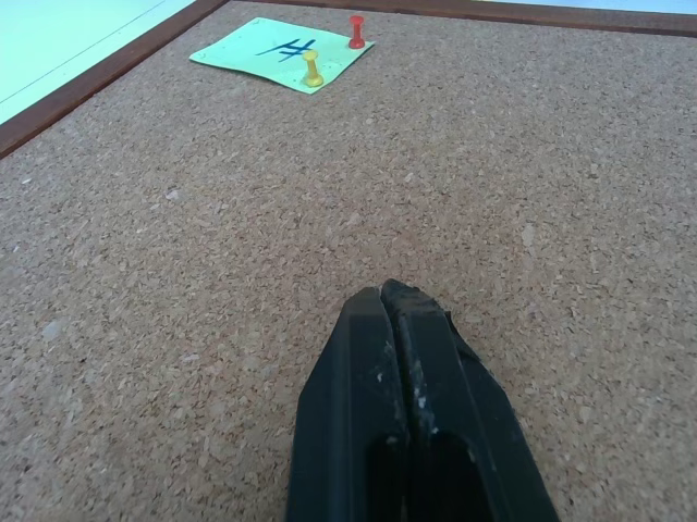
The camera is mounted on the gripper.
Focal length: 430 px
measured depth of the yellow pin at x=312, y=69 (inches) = 7.0
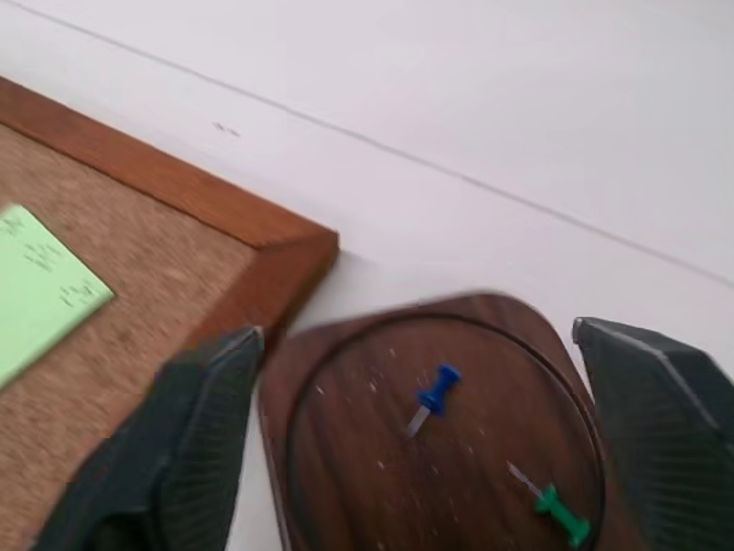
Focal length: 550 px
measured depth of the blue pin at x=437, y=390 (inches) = 5.9
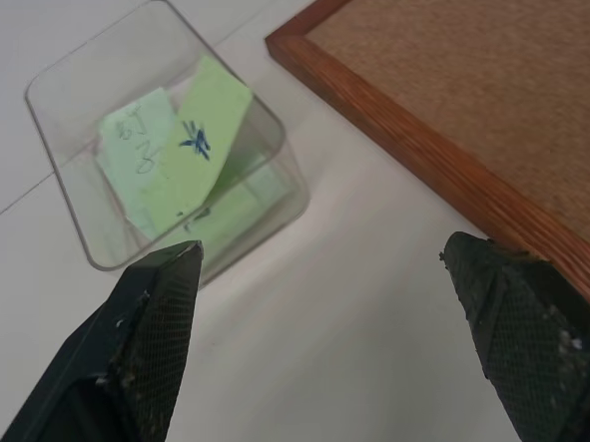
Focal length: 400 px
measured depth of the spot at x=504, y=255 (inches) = 3.1
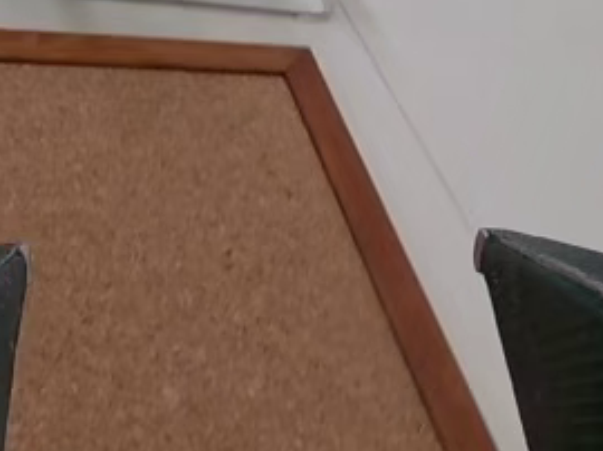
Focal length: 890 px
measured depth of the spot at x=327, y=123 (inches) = 14.2
